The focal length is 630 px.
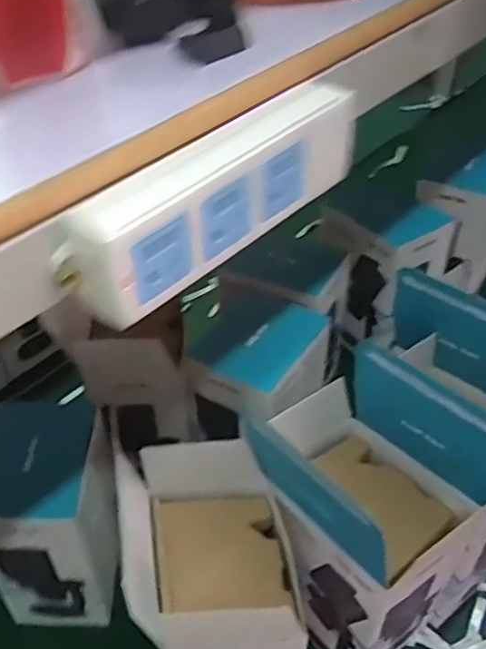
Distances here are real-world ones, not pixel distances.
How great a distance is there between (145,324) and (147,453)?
0.279 m

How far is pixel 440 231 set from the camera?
0.984 m

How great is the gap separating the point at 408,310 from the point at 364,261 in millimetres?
305

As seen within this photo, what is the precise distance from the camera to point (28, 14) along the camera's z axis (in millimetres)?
303

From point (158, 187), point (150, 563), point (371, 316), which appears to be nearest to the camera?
point (158, 187)

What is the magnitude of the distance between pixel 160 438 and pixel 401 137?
100.0 cm

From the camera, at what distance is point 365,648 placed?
59.6 cm

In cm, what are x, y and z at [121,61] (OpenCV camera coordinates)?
(-6.7, -14.3, 34.5)

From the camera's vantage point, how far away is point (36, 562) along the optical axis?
0.620 metres

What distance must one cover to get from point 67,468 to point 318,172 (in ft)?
1.803

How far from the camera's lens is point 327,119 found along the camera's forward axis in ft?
1.100

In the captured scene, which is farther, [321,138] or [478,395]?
[478,395]

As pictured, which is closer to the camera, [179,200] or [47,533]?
[179,200]

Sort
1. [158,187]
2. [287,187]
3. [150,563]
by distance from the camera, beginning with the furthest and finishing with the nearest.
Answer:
[150,563], [287,187], [158,187]

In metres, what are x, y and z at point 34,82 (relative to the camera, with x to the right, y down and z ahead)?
(-0.107, -0.123, 0.318)

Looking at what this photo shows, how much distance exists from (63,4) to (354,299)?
748 millimetres

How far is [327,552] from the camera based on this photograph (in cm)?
55.5

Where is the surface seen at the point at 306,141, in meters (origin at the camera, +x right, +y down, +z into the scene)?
(0.030, -0.092, 0.329)

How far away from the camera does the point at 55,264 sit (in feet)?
0.879

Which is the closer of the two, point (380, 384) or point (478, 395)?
point (380, 384)

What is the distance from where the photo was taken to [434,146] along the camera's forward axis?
4.724 feet

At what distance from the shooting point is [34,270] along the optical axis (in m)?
0.261

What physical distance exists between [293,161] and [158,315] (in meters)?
0.505
